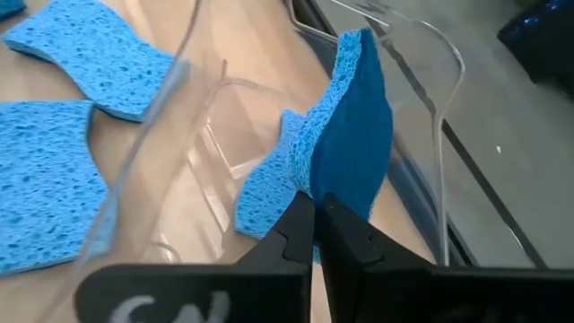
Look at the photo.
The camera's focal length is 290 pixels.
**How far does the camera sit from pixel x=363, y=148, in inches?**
~5.1 in

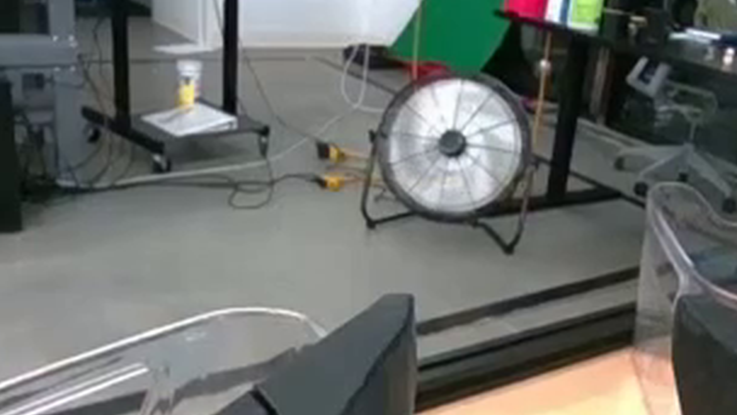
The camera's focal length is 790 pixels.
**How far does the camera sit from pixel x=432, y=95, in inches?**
~94.0 in

